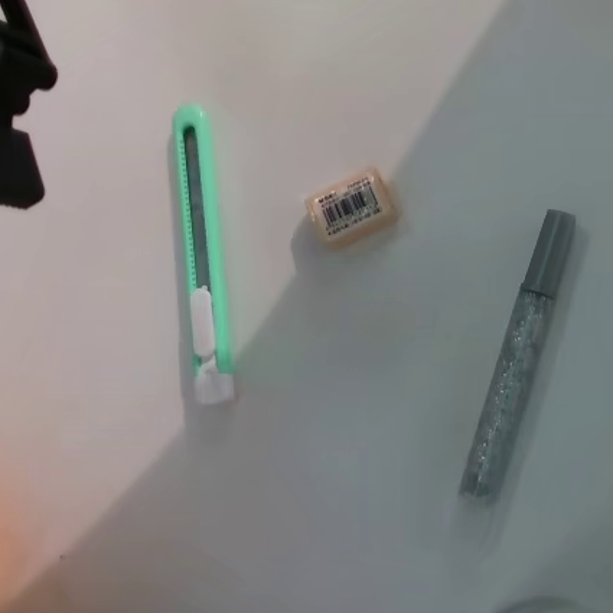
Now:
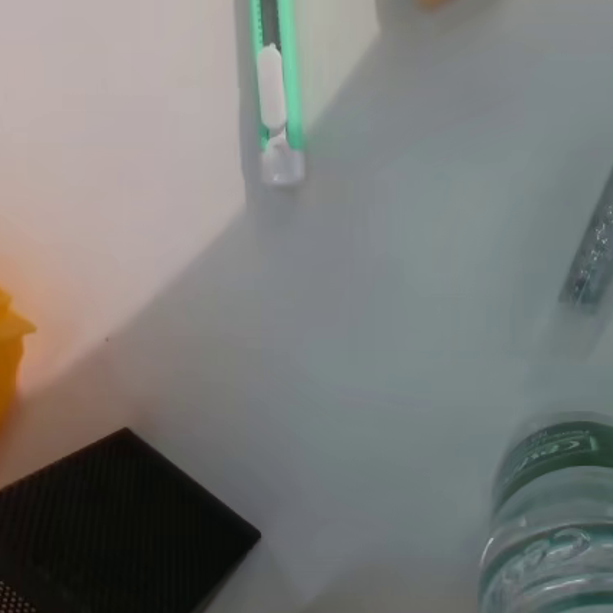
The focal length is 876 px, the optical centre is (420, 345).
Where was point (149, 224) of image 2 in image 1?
[101, 447]
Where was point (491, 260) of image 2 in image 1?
[399, 459]
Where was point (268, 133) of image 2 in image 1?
[201, 360]
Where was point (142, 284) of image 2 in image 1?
[93, 502]
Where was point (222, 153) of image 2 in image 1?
[165, 381]
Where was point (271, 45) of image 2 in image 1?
[203, 287]
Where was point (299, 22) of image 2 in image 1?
[228, 268]
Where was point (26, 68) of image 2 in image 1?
[3, 321]
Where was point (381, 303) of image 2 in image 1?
[304, 505]
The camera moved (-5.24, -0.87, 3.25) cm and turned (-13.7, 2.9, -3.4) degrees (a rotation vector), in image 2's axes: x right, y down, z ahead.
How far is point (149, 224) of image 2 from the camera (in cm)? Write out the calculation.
Match in image 1: (101, 447)
Lens distortion: small
Without the rotation = (101, 447) rotated by (13.7, -2.9, 3.4) degrees = (49, 216)
Disparity in x = 49 - 149 = -100 px
Pixels from centre = 49 - 420 = -371 px
Depth = (focal length × move right - pixels from centre × move ahead) / disparity = (876 × (-5.24) - (-371) × 3.25) / (-100) = (-4590.24 - (-1205.75)) / (-100) = -3384.49 / (-100) = 33.8 cm
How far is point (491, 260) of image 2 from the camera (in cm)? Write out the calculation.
Match in image 1: (399, 459)
Lens distortion: small
Without the rotation = (399, 459) rotated by (13.7, -2.9, 3.4) degrees = (354, 246)
Disparity in x = 354 - 491 = -137 px
Pixels from centre = 354 - 420 = -66 px
Depth = (focal length × move right - pixels from centre × move ahead) / disparity = (876 × (-5.24) - (-66) × 3.25) / (-137) = (-4590.24 - (-214.5)) / (-137) = -4375.74 / (-137) = 31.9 cm
